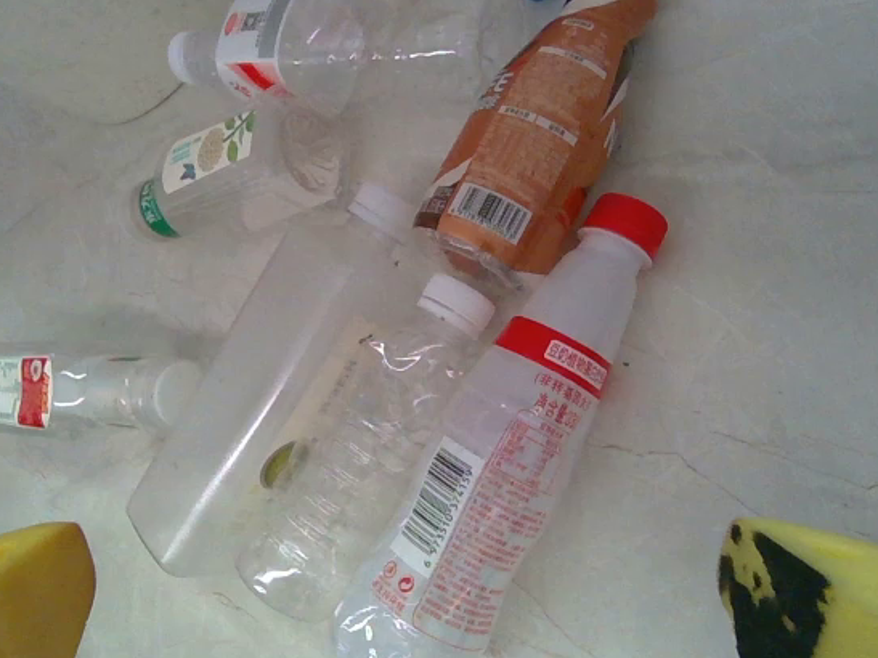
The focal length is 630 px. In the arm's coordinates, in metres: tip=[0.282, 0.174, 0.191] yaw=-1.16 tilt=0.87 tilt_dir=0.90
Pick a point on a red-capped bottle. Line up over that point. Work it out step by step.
Red-capped bottle: pixel (530, 459)
Going straight down, the gripper lands at: (631, 519)
Error right in the image ≈ -0.023 m
Error up in the image ≈ 0.021 m
Image right, in the arm's axes = (cos(yaw), sin(yaw)) = (cos(-1.16), sin(-1.16)) = (0.399, -0.917)
Image up, in the arm's axes = (-sin(yaw), cos(yaw)) = (0.917, 0.399)
Move = error right * image right + error up * image up = -0.023 * (0.399, -0.917) + 0.021 * (0.917, 0.399) = (0.010, 0.029) m
Target = tip + move = (0.282, 0.174) + (0.010, 0.029) = (0.292, 0.203) m
Length of the move = sqrt(0.010^2 + 0.029^2) = 0.031 m
Already lined up (within 0.02 m)? 0.031 >= 0.02, so no
